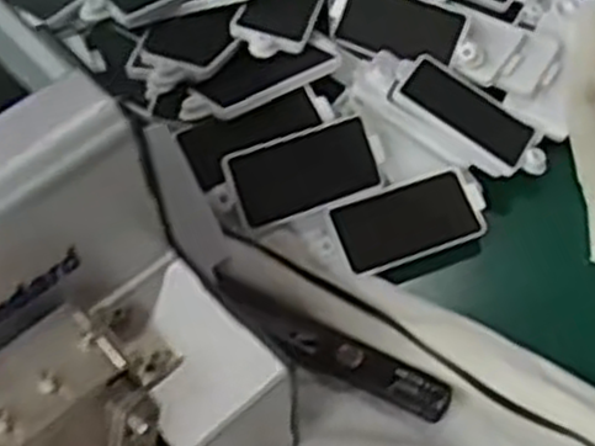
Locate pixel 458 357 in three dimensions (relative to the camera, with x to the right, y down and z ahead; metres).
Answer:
(0.060, 0.051, 0.350)

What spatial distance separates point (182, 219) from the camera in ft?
1.221

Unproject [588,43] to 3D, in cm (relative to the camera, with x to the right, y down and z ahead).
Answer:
(12.9, -8.0, 41.3)

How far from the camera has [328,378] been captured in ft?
1.177

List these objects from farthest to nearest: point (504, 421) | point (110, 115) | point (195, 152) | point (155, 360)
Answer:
point (195, 152)
point (504, 421)
point (155, 360)
point (110, 115)

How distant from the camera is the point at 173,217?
373 mm

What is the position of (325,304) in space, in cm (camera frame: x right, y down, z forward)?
(1.1, 3.2, 36.5)

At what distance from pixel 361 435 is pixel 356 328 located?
0.133ft

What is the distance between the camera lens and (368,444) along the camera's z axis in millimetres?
345

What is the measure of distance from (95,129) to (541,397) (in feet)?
0.617

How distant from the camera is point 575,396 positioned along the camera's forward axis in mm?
335

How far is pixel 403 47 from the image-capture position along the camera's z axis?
0.412 metres

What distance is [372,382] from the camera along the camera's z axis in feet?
1.172

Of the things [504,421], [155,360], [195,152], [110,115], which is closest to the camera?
[110,115]

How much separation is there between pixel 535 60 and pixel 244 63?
4.97 inches

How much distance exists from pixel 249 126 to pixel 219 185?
0.093 feet

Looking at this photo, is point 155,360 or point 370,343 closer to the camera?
point 155,360

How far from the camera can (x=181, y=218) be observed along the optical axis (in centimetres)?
37.2

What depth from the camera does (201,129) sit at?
1.274 feet

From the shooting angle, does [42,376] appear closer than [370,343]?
Yes

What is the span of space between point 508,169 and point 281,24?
4.59 inches

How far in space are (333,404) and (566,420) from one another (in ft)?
0.282

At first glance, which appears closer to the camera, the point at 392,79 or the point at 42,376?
the point at 42,376
